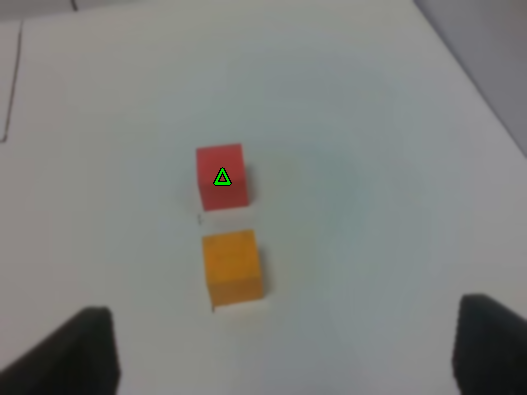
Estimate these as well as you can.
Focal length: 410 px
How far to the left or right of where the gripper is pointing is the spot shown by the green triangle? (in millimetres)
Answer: left 38
